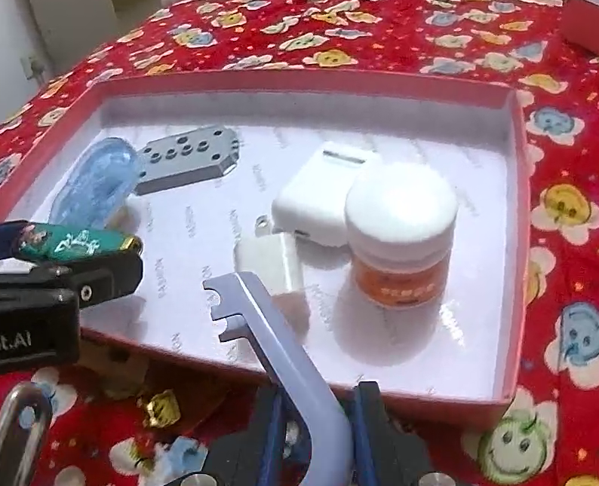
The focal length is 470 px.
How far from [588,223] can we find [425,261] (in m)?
0.105

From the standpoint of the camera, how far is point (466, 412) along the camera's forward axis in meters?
0.131

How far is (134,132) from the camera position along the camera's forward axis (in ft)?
0.991

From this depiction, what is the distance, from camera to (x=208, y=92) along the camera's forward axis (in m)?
0.284

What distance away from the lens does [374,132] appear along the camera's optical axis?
0.256 metres

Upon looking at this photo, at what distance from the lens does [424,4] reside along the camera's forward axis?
0.447 m

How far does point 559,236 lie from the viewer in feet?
0.636

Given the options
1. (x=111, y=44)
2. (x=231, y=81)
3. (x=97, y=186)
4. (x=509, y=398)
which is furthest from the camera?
(x=111, y=44)

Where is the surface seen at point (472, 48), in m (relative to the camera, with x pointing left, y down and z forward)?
(-0.143, -0.167, 0.348)

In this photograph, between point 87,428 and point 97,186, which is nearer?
point 87,428

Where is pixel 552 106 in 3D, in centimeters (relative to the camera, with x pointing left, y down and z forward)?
(-16.0, -9.0, 25.7)

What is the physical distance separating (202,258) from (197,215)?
29 mm

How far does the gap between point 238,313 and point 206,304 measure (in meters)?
0.081

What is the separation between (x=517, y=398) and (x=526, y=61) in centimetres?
29.5

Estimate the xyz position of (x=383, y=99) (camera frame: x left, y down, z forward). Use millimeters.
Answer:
(-46, -81, 248)

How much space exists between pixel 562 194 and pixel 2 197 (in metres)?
0.315

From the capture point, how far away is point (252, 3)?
0.530 meters

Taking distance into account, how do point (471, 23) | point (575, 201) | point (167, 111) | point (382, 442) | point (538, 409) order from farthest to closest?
point (471, 23) → point (167, 111) → point (575, 201) → point (538, 409) → point (382, 442)

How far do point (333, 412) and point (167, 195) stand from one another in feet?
0.586

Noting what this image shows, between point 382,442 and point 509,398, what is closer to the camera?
point 382,442

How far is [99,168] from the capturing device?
0.236 meters

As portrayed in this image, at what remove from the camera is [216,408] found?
0.543ft

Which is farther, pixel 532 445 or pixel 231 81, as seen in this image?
pixel 231 81
